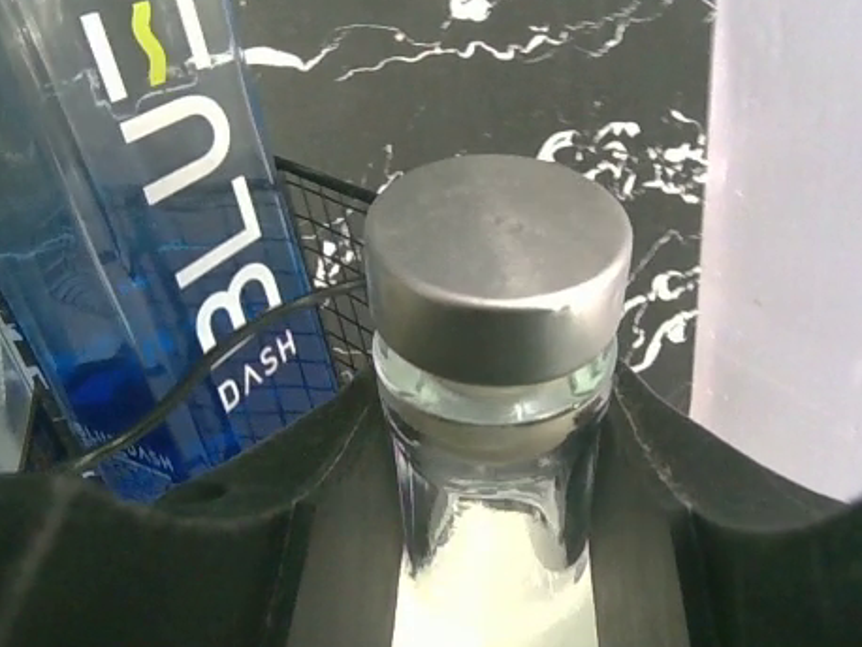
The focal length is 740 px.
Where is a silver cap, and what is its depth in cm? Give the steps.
Position in the image: (497, 254)
Edges: (367, 270), (627, 270)
Size in the image = 627 - 367 = 260 px
Real size ~ 3.2 cm
Distance from the camera = focal length * real size / size in the image = 740 * 3.2 / 260 = 9.1 cm
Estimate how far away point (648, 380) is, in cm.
51.0
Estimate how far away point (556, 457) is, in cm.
10.7
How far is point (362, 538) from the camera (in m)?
0.087
